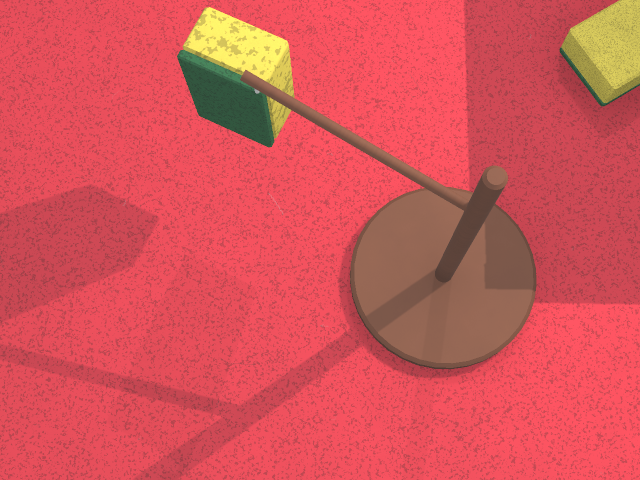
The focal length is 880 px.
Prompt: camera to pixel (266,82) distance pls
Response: About 49.1 centimetres

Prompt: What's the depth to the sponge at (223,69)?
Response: About 50.6 centimetres

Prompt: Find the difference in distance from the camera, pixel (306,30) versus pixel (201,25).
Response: About 21.8 centimetres

